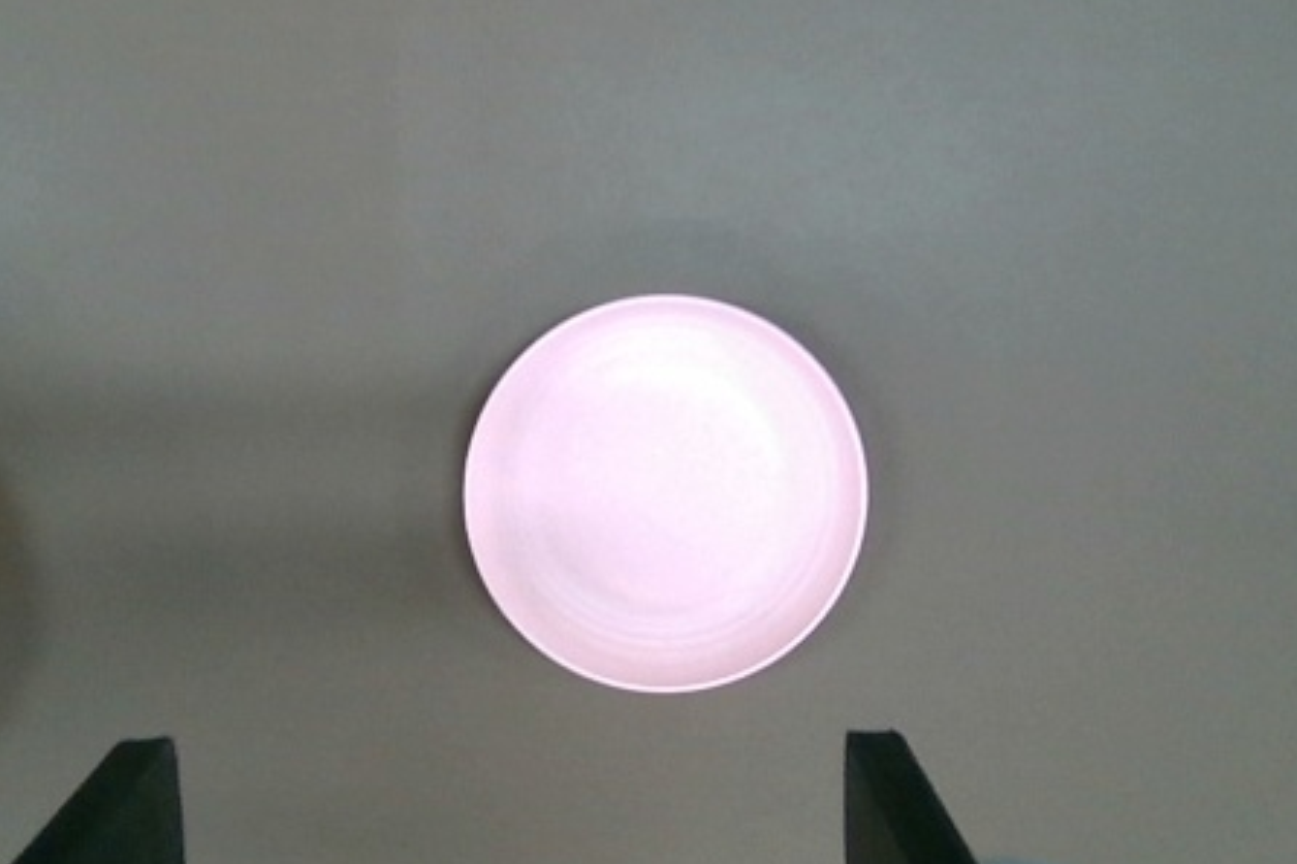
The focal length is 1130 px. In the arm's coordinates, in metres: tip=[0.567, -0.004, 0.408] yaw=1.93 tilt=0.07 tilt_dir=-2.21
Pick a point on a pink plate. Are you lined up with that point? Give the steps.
Pink plate: pixel (670, 458)
Where the gripper would land: (588, 416)
Offset right in the image ≈ 0.041 m
Offset up in the image ≈ -0.022 m
Image right, in the arm's axes = (cos(yaw), sin(yaw)) = (cos(1.93), sin(1.93)) = (-0.352, 0.936)
Image up, in the arm's axes = (-sin(yaw), cos(yaw)) = (-0.936, -0.352)
Move = offset right · image right + offset up · image up = 0.041 · (-0.352, 0.936) + (-0.022) · (-0.936, -0.352) = (0.006, 0.046) m
Target = tip + move = (0.567, -0.004) + (0.006, 0.046) = (0.573, 0.042) m
Length of the move = √(0.006² + 0.046²) = 0.046 m
Lined up (within 0.02 m)? 0.046 ≥ 0.02, so no
